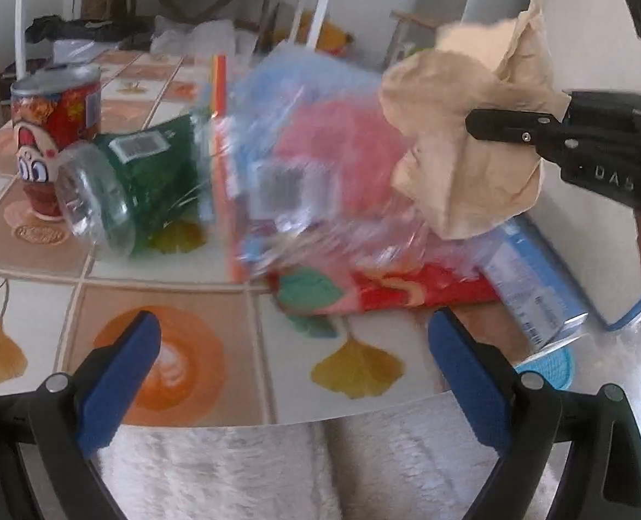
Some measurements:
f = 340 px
[request] how far past the tiled table @ [21, 289] is the spot at [184, 80], depth-wise
(in cm) Round it.
[reply] by 31 centimeters
[request] The spot at [549, 237] is how far from the spot at [241, 418] in cm? Round it.
[reply] Straight line: 180 centimeters.
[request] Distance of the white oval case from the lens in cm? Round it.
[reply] I don't see any white oval case in this image.
[request] How far do you reckon the blue-white box @ [535, 289] is from the spot at [403, 329] in cm? Round it.
[reply] Just about 12 centimeters.
[request] What distance is the spot at [390, 444] from the camera at in cm? Round it.
[reply] It's roughly 18 centimeters from the lens.
[request] Give a pixel on the green bottle, and its distance along the optical axis in cm.
[reply] [130, 190], 15 centimeters
[request] The spot at [81, 202] and the blue wastebasket @ [548, 365]: distance in cm? Round it.
[reply] About 92 centimeters, straight-line.
